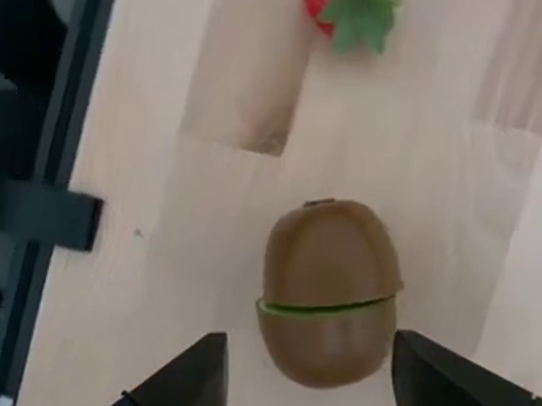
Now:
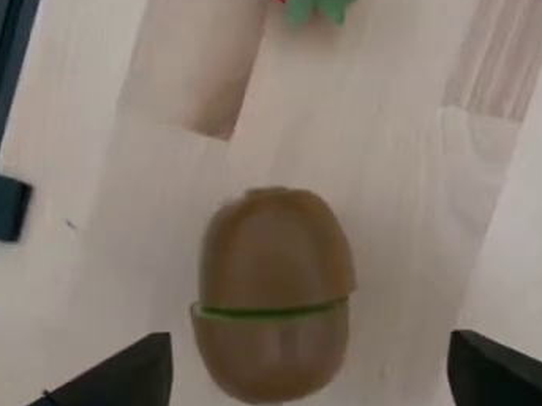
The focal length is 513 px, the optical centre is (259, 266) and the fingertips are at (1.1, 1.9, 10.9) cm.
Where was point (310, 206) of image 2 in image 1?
[360, 215]
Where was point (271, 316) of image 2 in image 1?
[328, 311]
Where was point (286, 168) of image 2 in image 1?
[332, 180]
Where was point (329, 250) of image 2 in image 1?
[378, 253]
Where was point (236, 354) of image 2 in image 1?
[297, 344]
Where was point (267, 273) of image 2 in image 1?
[324, 274]
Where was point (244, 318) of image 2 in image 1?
[304, 312]
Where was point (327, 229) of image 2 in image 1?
[376, 236]
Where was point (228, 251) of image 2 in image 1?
[290, 255]
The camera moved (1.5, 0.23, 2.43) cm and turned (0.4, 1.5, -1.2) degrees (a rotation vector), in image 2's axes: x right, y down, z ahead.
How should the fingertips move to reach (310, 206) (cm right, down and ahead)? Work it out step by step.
Match in image 1: (360, 215)
Lens distortion: small
Without the rotation = (360, 215) rotated by (-0.4, -1.5, 1.2) degrees = (347, 221)
Parallax in x = 347 - 310 = 37 px
Pixels from centre = 347 - 259 = 88 px
Depth = (focal length · move right - pixels from centre · move ahead) / parallax = (513 · 1.5 - 88 · 2.43) / 37 = (769.5 - 213.84) / 37 = 555.66 / 37 = 15.0 cm
Right of the camera = (x - centre x) · depth / focal length = (310 - 259) · 15.0 / 513 = 1.5 cm
Down from the camera = (y - centre y) · depth / focal length = (206 - 266) · 15.0 / 513 = -1.8 cm
From the fingertips = (right, down, depth) - fingertips = (1.5, -1.8, 15.0) - (1.1, 1.9, 10.9) = (0.4, -3.7, 4.1) cm
Would closing now pinch that exact spot? no
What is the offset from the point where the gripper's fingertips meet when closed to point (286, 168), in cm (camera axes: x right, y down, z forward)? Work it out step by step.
Match in image 1: (332, 180)
Lens distortion: small
Without the rotation = (332, 180) rotated by (-0.4, -1.5, 1.2) degrees = (320, 185)
Parallax in x = 320 - 286 = 34 px
Pixels from centre = 320 - 259 = 61 px
Depth = (focal length · move right - pixels from centre · move ahead) / parallax = (513 · 1.5 - 61 · 2.43) / 34 = (769.5 - 148.23) / 34 = 621.27 / 34 = 18.3 cm
Right of the camera = (x - centre x) · depth / focal length = (286 - 259) · 18.3 / 513 = 1.0 cm
Down from the camera = (y - centre y) · depth / focal length = (168 - 266) · 18.3 / 513 = -3.5 cm
From the fingertips = (right, down, depth) - fingertips = (1.0, -3.5, 18.3) - (1.1, 1.9, 10.9) = (-0.1, -5.4, 7.4) cm
Would closing now pinch that exact spot? no
